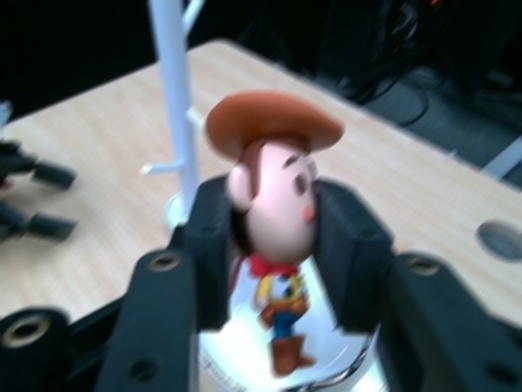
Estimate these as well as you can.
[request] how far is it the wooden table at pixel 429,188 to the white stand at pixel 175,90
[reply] 30.6 centimetres
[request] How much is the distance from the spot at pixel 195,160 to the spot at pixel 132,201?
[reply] 12.1 centimetres
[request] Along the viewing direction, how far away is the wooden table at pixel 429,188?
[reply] 41.1 centimetres
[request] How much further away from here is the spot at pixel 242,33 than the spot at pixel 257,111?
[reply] 125.5 centimetres
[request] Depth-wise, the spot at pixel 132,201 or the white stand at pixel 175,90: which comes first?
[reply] the white stand at pixel 175,90
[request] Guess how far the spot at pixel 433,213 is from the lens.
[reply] 38.7 centimetres
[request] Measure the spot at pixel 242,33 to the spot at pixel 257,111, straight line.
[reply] 139.2 centimetres
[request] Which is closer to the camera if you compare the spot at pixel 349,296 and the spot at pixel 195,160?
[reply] the spot at pixel 349,296
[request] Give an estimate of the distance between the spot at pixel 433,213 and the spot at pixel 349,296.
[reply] 35.0 centimetres
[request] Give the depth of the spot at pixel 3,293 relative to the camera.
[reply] 30.8 centimetres
